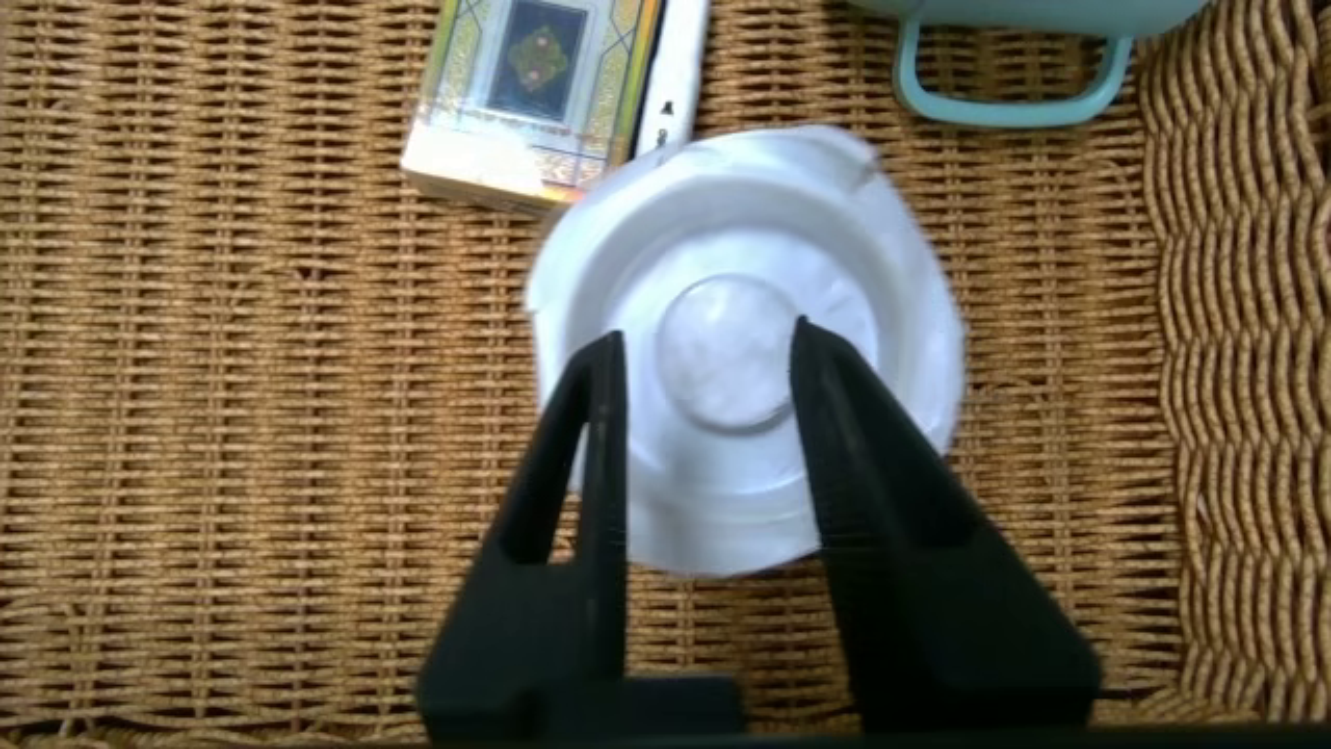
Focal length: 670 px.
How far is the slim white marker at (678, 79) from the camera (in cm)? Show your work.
Real size: about 1.5 cm
Edge pixels: (650, 74), (699, 84)
Apparent size = sqrt((699 - 650)^2 + (84 - 74)^2) = 50 px
Depth = focal length * real size / apparent size = 670 * 1.5 / 50 = 20.1 cm
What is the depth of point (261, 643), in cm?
19.5
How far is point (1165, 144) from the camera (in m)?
0.207
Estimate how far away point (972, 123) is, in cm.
20.6
